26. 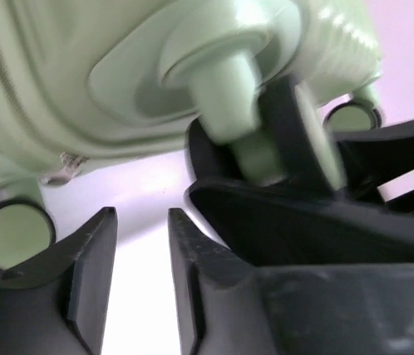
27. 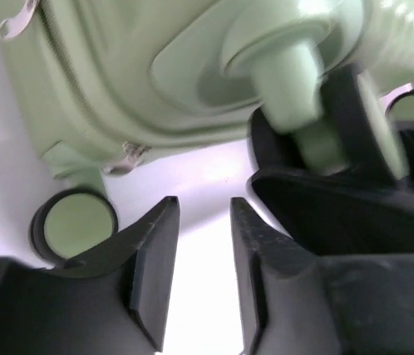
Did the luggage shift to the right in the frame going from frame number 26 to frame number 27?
yes
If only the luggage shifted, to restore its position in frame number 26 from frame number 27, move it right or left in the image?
left
